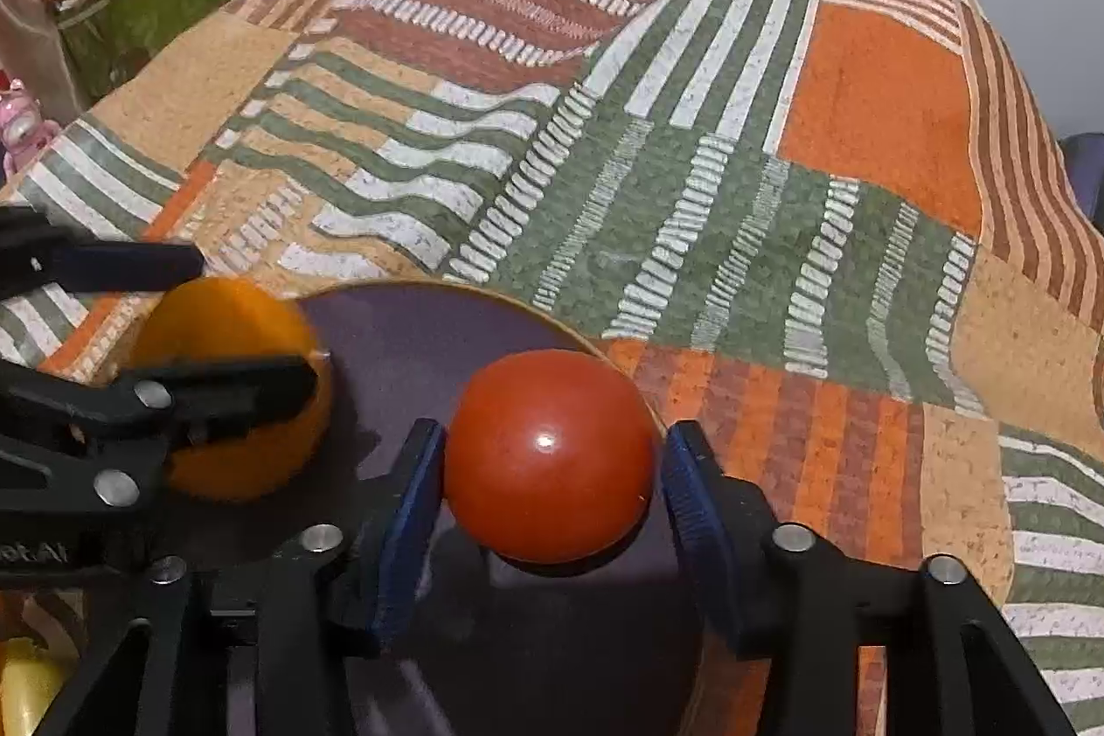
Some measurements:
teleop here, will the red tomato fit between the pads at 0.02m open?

nope

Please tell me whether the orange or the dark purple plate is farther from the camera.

the dark purple plate

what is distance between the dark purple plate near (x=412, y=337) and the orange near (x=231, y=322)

about 0.055m

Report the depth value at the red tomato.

about 0.097m

